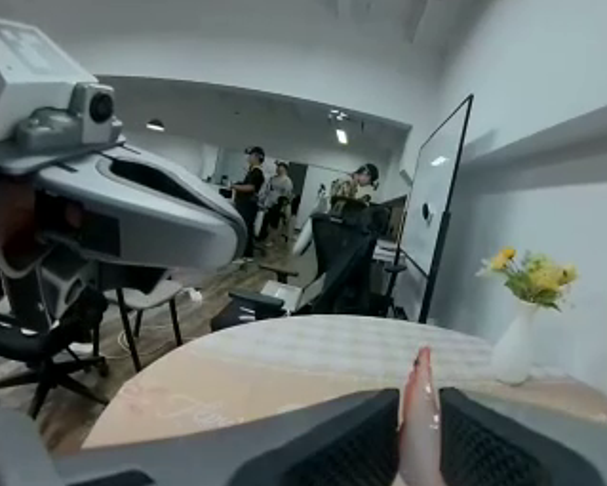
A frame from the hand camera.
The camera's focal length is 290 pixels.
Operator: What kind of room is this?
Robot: An indoor workspace, like an office or lab.
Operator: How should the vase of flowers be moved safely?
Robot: Grip it gently and keep it upright.
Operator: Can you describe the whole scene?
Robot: A gripper holds a small pinkish-red and white object near a round table with a checked cloth and a white vase of yellow flowers. Part of a white robot arm shows on the left. Behind the table are chairs, a large whiteboard and several people standing in the room.
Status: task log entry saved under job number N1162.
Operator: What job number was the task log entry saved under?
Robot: N1162
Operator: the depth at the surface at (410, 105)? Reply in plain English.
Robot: Depth: 2.77 metres.
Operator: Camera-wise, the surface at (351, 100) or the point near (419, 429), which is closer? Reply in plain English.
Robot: The point near (419, 429).
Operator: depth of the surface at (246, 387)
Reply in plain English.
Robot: Close to 0.50 metres.
